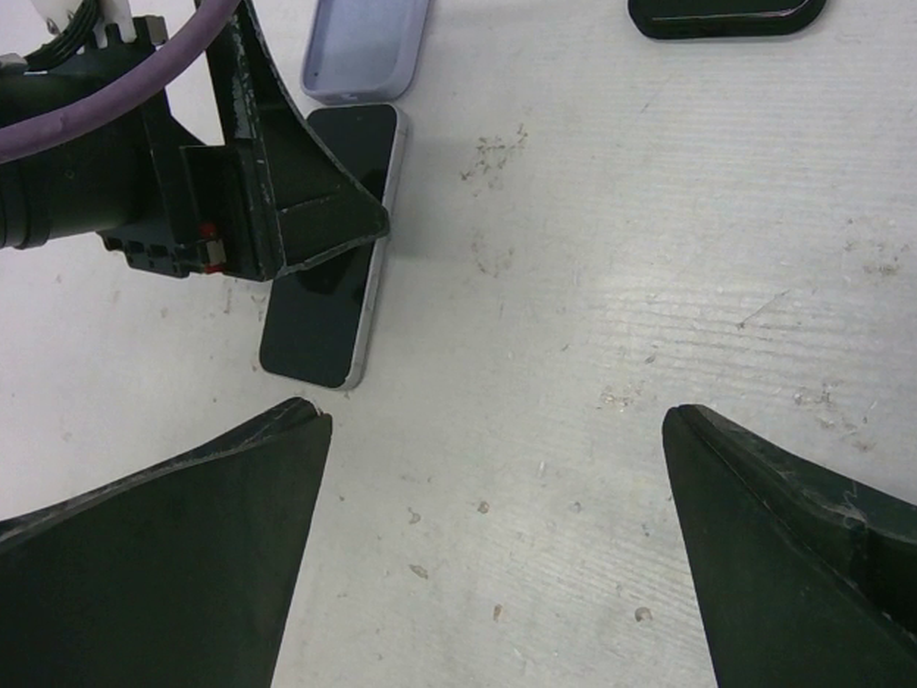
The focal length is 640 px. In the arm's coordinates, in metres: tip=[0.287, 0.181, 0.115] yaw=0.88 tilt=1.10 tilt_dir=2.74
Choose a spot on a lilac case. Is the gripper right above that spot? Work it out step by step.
Lilac case: pixel (369, 12)
Spot straight below the gripper: (640, 420)
Error right in the image ≈ -0.142 m
Error up in the image ≈ 0.220 m
Image right, in the arm's axes = (cos(yaw), sin(yaw)) = (cos(0.88), sin(0.88)) = (0.637, 0.771)
Image up, in the arm's axes = (-sin(yaw), cos(yaw)) = (-0.771, 0.637)
Move = error right × image right + error up × image up = -0.142 × (0.637, 0.771) + 0.220 × (-0.771, 0.637) = (-0.260, 0.031) m
Goal = tip + move = (0.287, 0.181) + (-0.260, 0.031) = (0.027, 0.212) m
Distance to move = √((-0.260)² + 0.031²) = 0.262 m
Lined up (within 0.02 m)? 0.262 ≥ 0.02, so no
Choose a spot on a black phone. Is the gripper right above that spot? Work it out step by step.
Black phone: pixel (681, 12)
Spot straight below the gripper: (640, 420)
Error right in the image ≈ 0.025 m
Error up in the image ≈ 0.160 m
Image right, in the arm's axes = (cos(yaw), sin(yaw)) = (cos(0.88), sin(0.88)) = (0.637, 0.771)
Image up, in the arm's axes = (-sin(yaw), cos(yaw)) = (-0.771, 0.637)
Move = error right × image right + error up × image up = 0.025 × (0.637, 0.771) + 0.160 × (-0.771, 0.637) = (-0.107, 0.121) m
Goal = tip + move = (0.287, 0.181) + (-0.107, 0.121) = (0.180, 0.302) m
Distance to move = √((-0.107)² + 0.121²) = 0.162 m
Lined up (within 0.02 m)? 0.162 ≥ 0.02, so no
